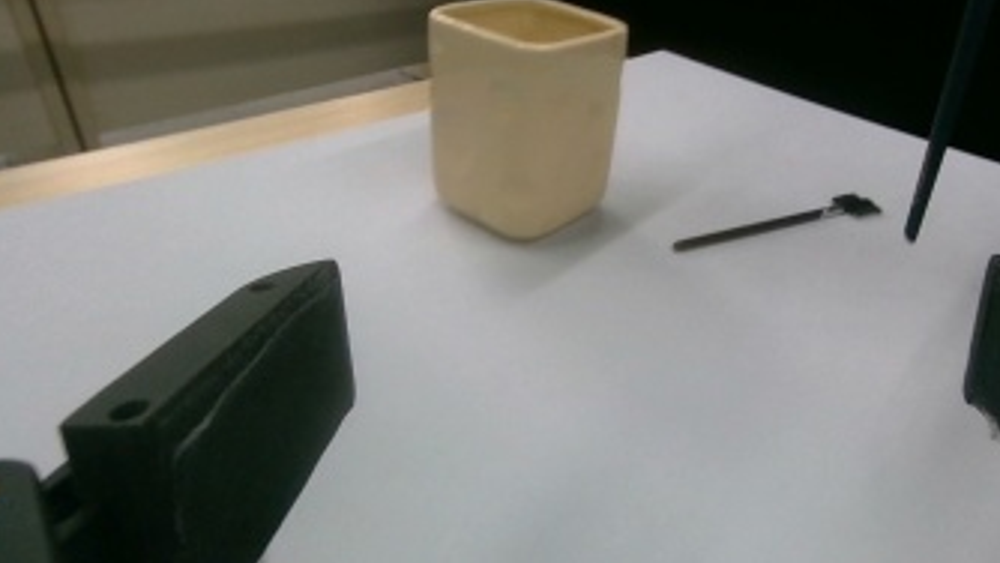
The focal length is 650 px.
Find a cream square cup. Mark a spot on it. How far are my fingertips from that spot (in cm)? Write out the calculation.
Where the fingertips would meet: pixel (653, 277), depth ~ 11.2 cm
Cream square cup: pixel (528, 52), depth ~ 29.2 cm
Ahead = object depth - fingertip depth = 29.2 - 11.2 = 18.0 cm
Right of the fingertips ~ -3.9 cm
Down from the fingertips ~ -9.1 cm
Straight-line distance = sqrt(ahead**2 + right**2 + down**2) = sqrt(18.0**2 + (-3.9)**2 + (-9.1)**2) = 20.5 cm
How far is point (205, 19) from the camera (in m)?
1.34
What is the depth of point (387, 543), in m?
0.20
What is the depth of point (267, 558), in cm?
19.4
